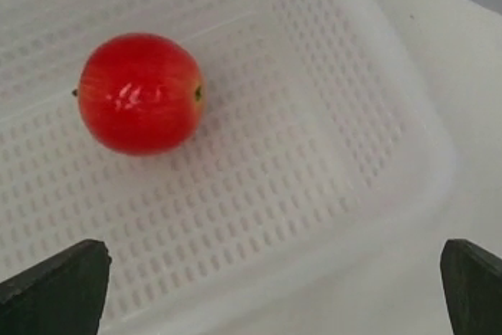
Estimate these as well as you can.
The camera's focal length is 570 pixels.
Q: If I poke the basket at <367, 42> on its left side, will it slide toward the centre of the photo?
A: No
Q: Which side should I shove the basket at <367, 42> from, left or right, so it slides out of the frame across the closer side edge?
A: Left
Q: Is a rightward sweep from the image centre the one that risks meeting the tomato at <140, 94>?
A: No
